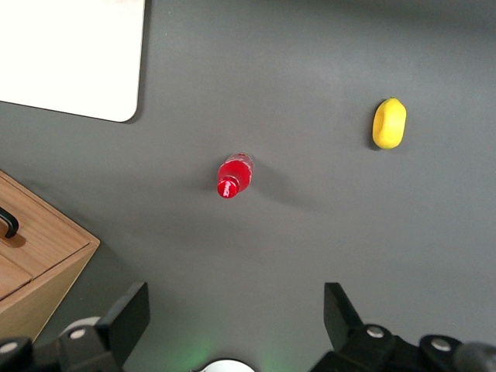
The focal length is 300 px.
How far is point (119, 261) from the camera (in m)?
0.646
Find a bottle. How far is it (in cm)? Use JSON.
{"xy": [235, 172], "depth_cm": 42.6}
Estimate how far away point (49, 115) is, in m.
0.576
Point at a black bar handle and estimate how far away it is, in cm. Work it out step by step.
Position in the image: (11, 221)
Opposite edges: (7, 211), (13, 236)
Apparent size = sqrt((13 - 7)^2 + (236 - 211)^2) = 26 px
Real size ≈ 4.1 cm
Depth = focal length * real size / apparent size = 300 * 4.1 / 26 = 47.3 cm
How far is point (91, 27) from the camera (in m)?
0.533
